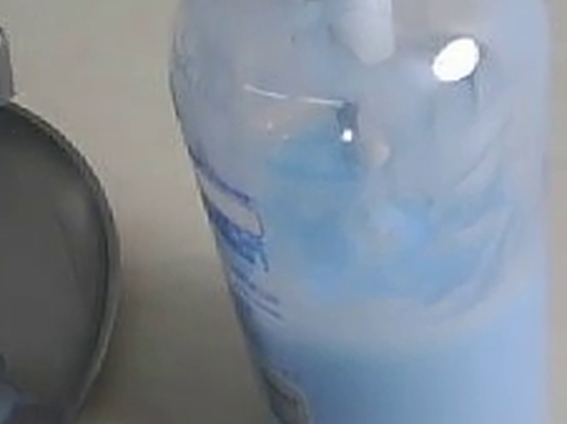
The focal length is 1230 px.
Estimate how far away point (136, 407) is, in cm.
42.9
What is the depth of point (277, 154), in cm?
26.0
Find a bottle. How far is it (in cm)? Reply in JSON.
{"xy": [360, 43], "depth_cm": 24.9}
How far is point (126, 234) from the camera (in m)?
0.480
